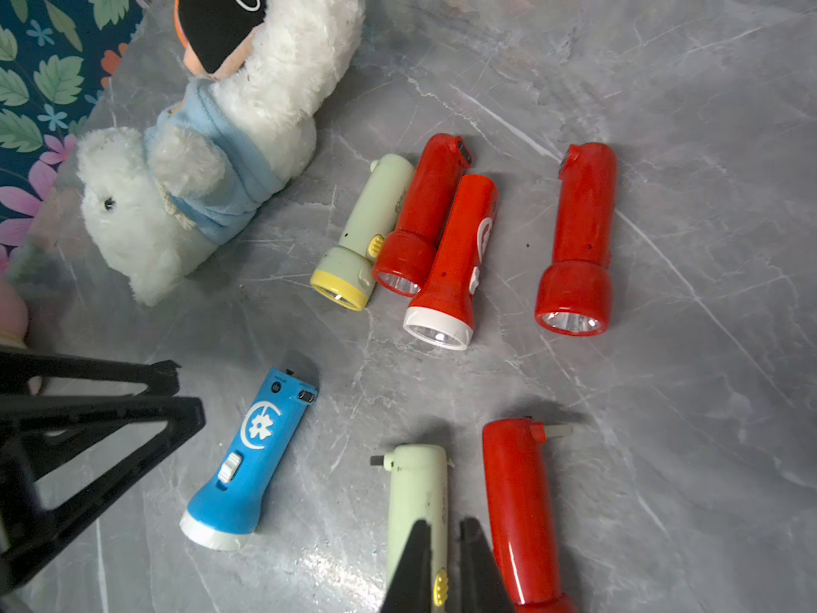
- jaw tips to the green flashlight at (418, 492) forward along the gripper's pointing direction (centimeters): 9.9
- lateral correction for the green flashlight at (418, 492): left
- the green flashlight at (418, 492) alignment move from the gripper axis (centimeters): left: 1.1, down: 9.8
